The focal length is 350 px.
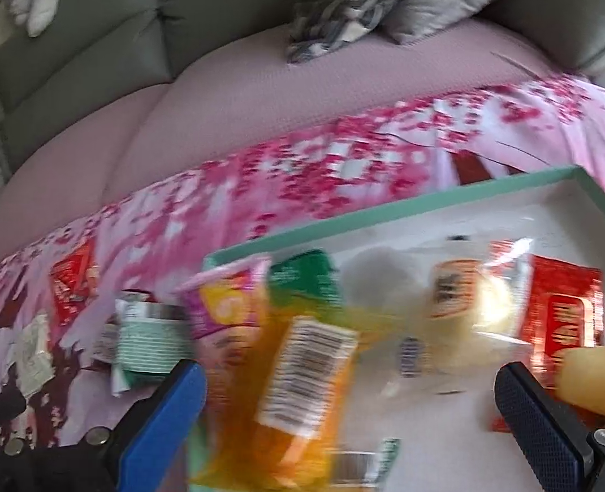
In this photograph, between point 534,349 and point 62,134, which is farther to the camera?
point 62,134

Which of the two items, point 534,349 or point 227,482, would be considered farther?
point 534,349

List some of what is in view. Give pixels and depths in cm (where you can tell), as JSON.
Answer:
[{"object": "tray", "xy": [398, 212], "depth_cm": 22.6}, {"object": "clear bun packet", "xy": [461, 307]}, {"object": "orange packet", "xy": [297, 381], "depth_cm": 12.7}, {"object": "red packet", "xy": [558, 314], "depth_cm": 15.4}]

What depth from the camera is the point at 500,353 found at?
0.135 metres

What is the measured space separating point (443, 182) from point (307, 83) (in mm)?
258

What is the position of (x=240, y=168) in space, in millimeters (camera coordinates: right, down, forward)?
(-67, -81, 357)

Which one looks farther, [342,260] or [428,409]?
[342,260]

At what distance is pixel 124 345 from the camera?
0.650ft

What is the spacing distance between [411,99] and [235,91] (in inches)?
10.44

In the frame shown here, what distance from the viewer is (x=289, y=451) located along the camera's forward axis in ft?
0.367

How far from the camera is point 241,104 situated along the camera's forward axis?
1.480 ft

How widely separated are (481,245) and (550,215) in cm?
10.5

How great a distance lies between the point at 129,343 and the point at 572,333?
26.6 centimetres

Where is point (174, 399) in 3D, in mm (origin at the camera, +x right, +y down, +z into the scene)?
(-38, 43, 88)

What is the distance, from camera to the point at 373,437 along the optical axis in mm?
160

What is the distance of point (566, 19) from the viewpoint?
0.313 m

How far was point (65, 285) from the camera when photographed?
277mm

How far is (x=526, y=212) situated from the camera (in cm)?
21.4
